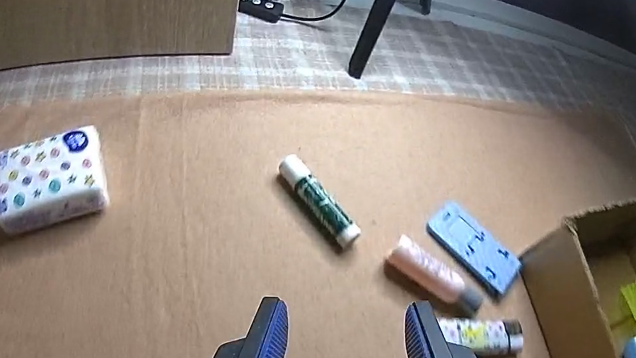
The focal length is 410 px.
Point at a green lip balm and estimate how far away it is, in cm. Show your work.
Pixel: (294, 171)
Edges: (283, 159), (353, 241)
Size in the image = √((353 − 283)² + (241 − 159)²) = 108 px
Actual size ≈ 7.1 cm
Depth = focal length × actual size / size in the image = 410 × 7.1 / 108 = 27.0 cm
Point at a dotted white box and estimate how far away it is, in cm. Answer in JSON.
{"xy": [49, 179], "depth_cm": 19.0}
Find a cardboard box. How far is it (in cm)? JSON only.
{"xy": [575, 272], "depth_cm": 23.7}
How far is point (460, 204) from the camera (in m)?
0.309
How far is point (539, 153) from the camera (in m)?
0.379
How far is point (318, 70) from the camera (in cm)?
34.4
